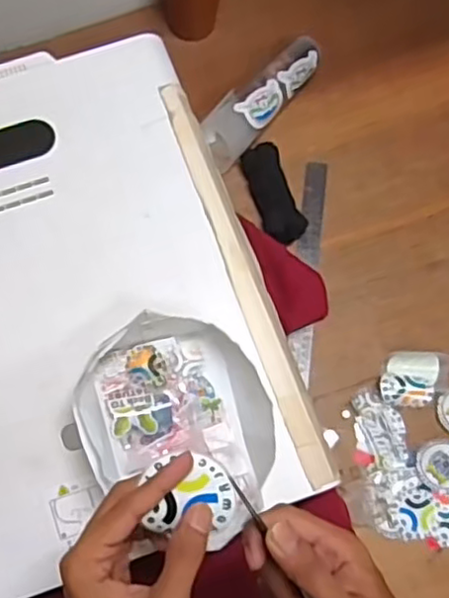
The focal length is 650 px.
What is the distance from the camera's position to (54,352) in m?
0.591

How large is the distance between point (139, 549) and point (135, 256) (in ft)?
0.986

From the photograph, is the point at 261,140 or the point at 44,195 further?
the point at 261,140

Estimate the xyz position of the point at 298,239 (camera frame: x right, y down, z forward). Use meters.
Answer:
(0.089, -0.070, 0.845)

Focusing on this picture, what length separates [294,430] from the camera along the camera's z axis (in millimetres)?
592

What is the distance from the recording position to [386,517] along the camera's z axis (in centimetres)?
72.5

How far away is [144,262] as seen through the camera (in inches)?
24.88

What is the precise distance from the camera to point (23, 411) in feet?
1.869

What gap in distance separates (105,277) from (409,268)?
1.344ft

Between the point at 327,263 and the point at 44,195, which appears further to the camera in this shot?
the point at 327,263

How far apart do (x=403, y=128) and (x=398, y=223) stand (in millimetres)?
139

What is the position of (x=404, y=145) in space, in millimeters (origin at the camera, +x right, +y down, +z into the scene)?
(228, -191, 910)

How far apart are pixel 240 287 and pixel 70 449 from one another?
0.727 feet

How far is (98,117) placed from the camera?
0.682 metres

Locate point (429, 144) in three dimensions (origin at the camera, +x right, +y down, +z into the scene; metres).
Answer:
(0.261, -0.193, 0.917)

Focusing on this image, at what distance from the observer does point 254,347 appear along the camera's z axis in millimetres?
613

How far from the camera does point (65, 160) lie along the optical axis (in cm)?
66.2

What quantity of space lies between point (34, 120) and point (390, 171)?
455 millimetres

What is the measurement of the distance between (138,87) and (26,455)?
390mm

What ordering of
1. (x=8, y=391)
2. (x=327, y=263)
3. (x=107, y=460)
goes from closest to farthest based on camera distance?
(x=107, y=460)
(x=8, y=391)
(x=327, y=263)

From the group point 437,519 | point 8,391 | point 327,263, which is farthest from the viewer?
point 327,263

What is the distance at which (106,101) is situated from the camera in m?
0.689
